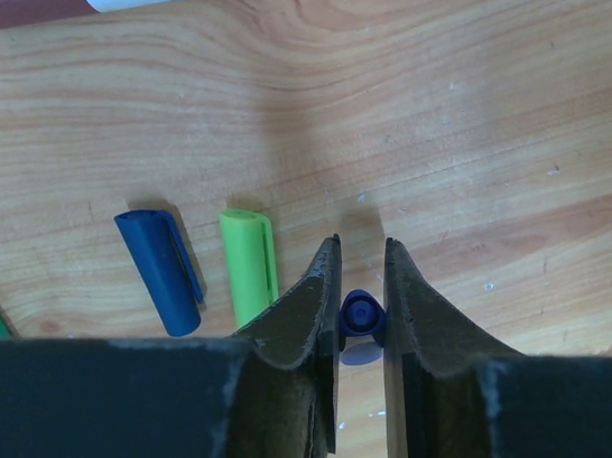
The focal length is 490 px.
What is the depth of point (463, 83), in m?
0.147
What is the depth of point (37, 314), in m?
0.152
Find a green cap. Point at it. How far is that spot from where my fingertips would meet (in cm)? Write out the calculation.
Where the fingertips would meet: at (366, 250), depth: about 14.9 cm
Green cap: at (244, 225), depth: about 14.1 cm
Forward = object depth - fingertip depth = 14.1 - 14.9 = -0.8 cm
Right of the fingertips: about -3.5 cm
Down from the fingertips: about -0.8 cm
Straight-line distance = sqrt(forward^2 + right^2 + down^2) = sqrt((-0.8)^2 + (-3.5)^2 + (-0.8)^2) = 3.7 cm
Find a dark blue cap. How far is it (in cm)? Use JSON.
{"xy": [146, 225], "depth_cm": 13.8}
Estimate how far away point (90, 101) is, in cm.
13.5
